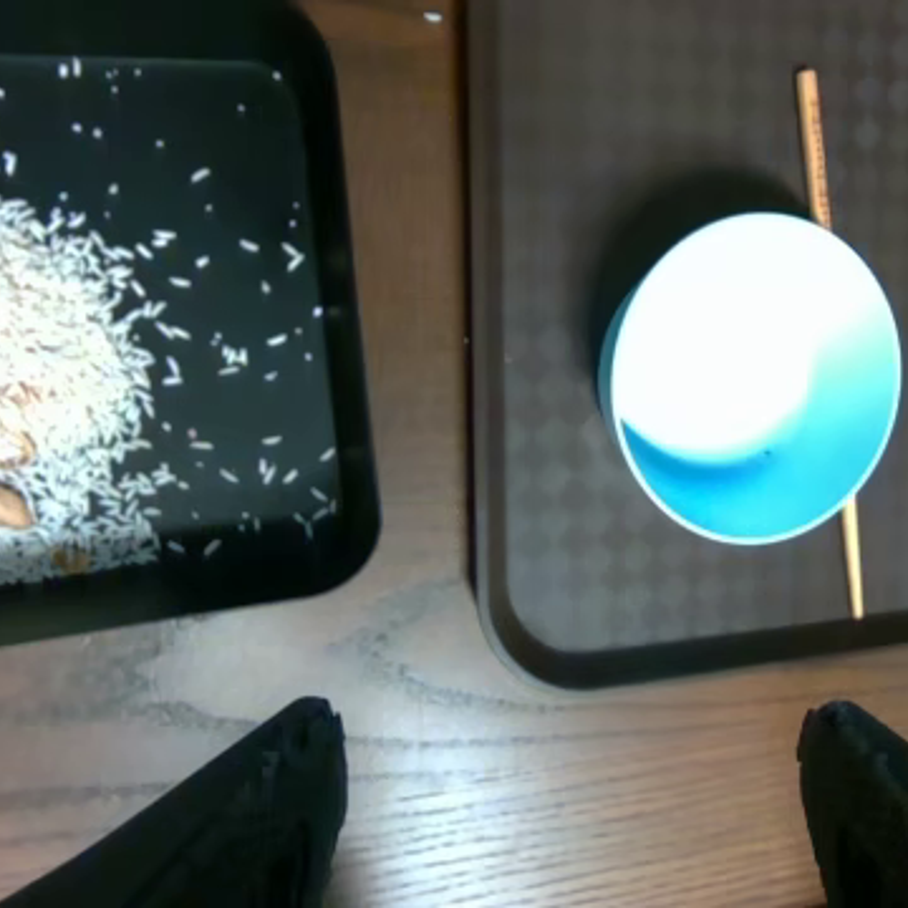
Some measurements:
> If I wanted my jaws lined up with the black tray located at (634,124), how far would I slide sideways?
right: 2.4cm
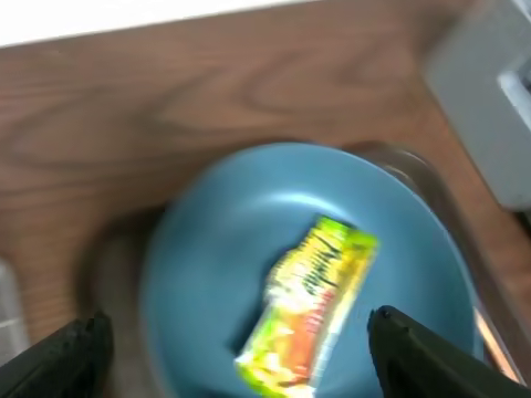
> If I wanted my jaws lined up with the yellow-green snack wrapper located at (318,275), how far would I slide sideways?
right: 5.5cm
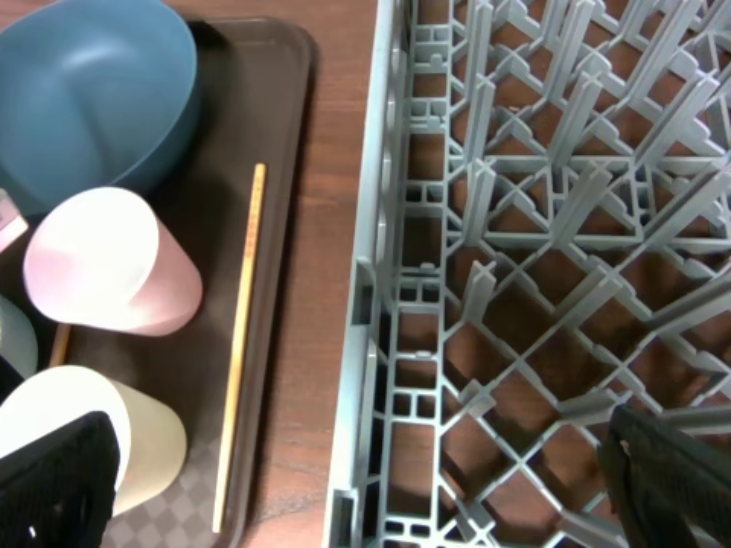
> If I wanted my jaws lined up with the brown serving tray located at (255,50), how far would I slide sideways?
left: 8.0cm
